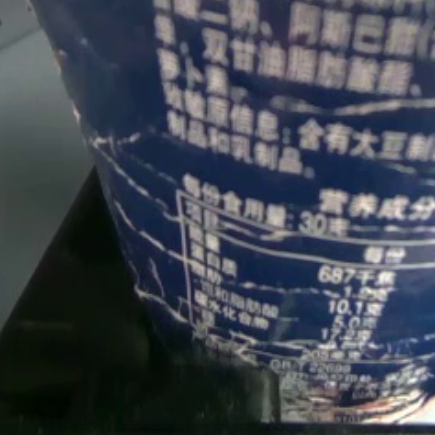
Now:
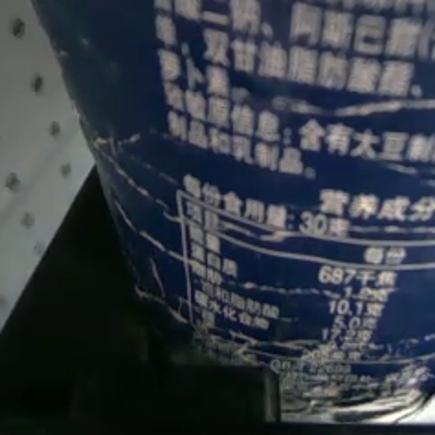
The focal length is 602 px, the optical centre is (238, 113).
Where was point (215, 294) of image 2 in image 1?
on the gripper
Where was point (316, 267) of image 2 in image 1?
on the gripper
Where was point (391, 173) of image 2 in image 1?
on the gripper
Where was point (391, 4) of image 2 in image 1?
on the gripper
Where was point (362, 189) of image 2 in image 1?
on the gripper
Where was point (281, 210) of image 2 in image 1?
on the gripper
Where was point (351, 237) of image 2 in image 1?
on the gripper
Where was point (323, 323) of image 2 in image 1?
on the gripper
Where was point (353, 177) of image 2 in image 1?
on the gripper
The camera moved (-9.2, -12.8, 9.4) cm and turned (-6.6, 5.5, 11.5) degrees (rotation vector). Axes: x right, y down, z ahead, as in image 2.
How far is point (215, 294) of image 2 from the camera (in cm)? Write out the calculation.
Same point in image 1: it moves with the camera, so can't triangulate
Estimated depth ≈ 6.2 cm
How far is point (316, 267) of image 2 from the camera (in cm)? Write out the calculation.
Same point in image 1: it moves with the camera, so can't triangulate
Estimated depth ≈ 5.5 cm
